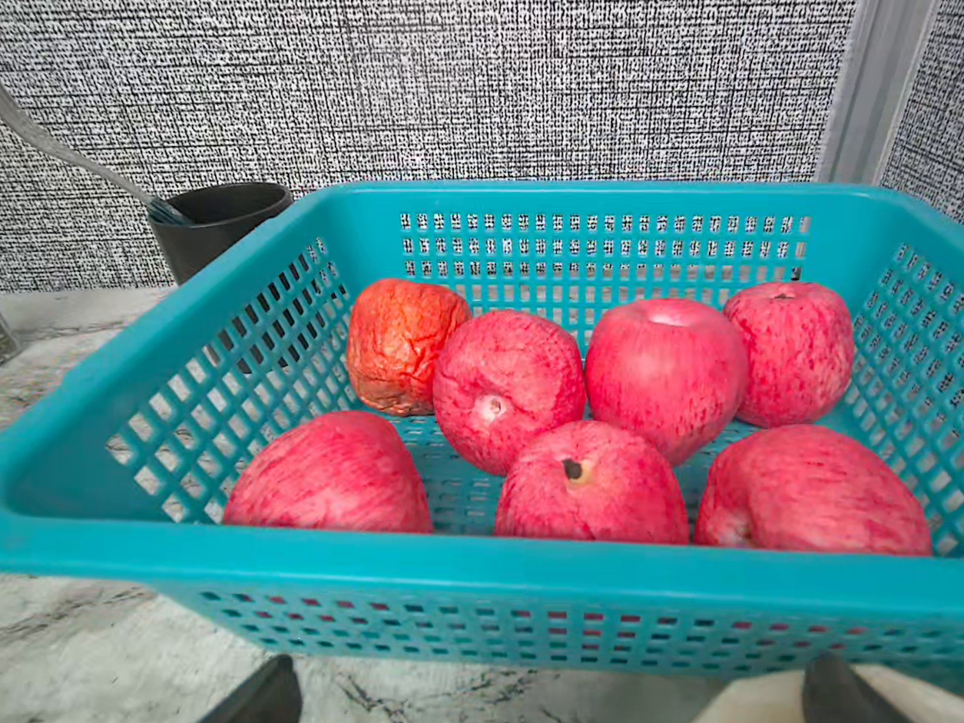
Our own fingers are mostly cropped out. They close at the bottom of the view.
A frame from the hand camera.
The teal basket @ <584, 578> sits 22 millimetres from the gripper's fingertips.
